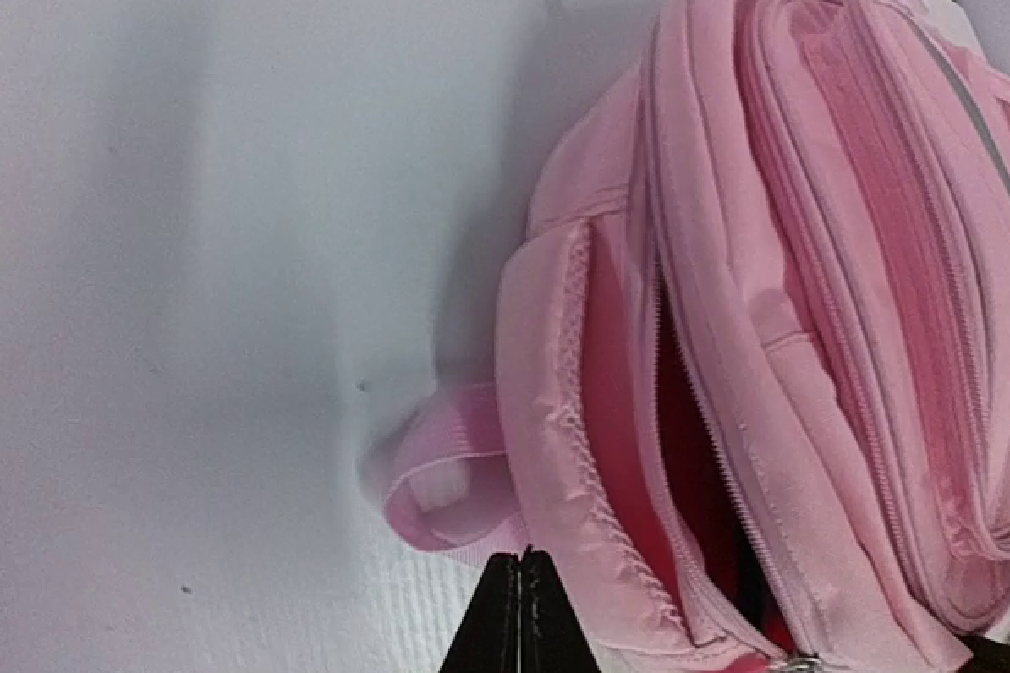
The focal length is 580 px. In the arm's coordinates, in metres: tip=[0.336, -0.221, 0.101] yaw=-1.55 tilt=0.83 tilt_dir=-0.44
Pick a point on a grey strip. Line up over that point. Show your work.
Grey strip: pixel (956, 82)
Spot straight below the gripper: (402, 507)
Gap right in the picture ≈ 0.161 m
Gap up in the picture ≈ 0.142 m
Picture right, in the arm's axes = (cos(yaw), sin(yaw)) = (cos(-1.55), sin(-1.55)) = (0.021, -1.000)
Picture up, in the arm's axes = (-sin(yaw), cos(yaw)) = (1.000, 0.021)
Move = gap right × picture right + gap up × picture up = 0.161 × (0.021, -1.000) + 0.142 × (1.000, 0.021) = (0.145, -0.158) m
New position = tip + move = (0.336, -0.221) + (0.145, -0.158) = (0.481, -0.379) m
Length of the move = √(0.145² + (-0.158)²) = 0.214 m
Lined up to begin with (within 0.02 m)? 0.214 ≥ 0.02, so no
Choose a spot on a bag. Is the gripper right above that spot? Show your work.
Bag: pixel (784, 432)
Spot straight below the gripper: (402, 507)
Gap right in the picture ≈ 0.074 m
Gap up in the picture ≈ 0.023 m
Picture right, in the arm's axes = (cos(yaw), sin(yaw)) = (cos(-1.55), sin(-1.55)) = (0.021, -1.000)
Picture up, in the arm's axes = (-sin(yaw), cos(yaw)) = (1.000, 0.021)
Move = gap right × picture right + gap up × picture up = 0.074 × (0.021, -1.000) + 0.023 × (1.000, 0.021) = (0.025, -0.074) m
New position = tip + move = (0.336, -0.221) + (0.025, -0.074) = (0.361, -0.295) m
Length of the move = √(0.025² + (-0.074)²) = 0.078 m
Lined up (within 0.02 m)? 0.078 ≥ 0.02, so no
